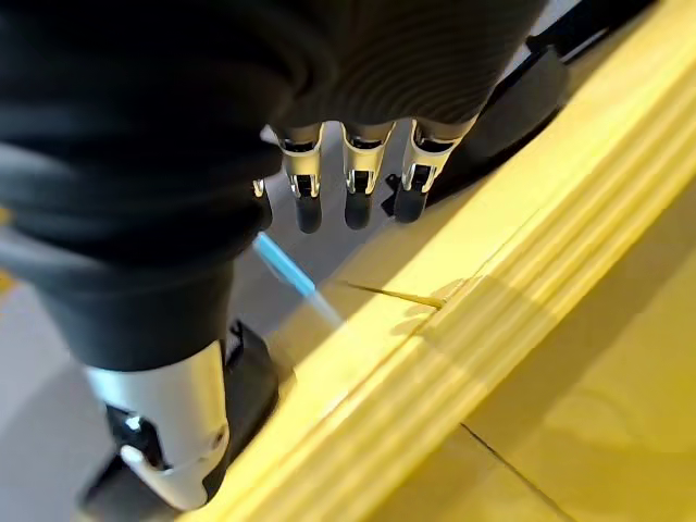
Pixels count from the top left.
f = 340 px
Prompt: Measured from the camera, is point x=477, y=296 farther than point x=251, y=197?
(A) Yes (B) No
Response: (A)

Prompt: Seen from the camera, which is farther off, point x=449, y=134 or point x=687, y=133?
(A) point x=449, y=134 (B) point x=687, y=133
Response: (B)

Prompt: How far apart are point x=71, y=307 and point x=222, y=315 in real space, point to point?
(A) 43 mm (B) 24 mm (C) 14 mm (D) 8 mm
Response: (B)

